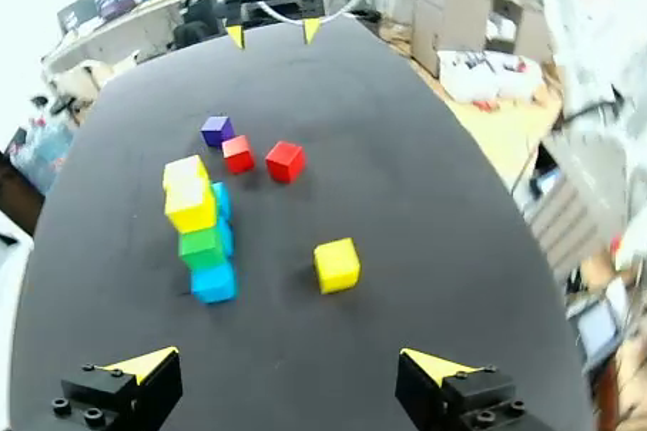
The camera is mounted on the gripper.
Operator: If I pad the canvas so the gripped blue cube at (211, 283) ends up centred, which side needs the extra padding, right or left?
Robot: left
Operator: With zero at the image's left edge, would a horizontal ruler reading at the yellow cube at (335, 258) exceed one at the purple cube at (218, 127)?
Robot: yes
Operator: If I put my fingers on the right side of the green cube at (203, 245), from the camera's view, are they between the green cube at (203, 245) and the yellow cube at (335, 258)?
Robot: yes
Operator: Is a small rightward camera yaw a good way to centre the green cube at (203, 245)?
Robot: no
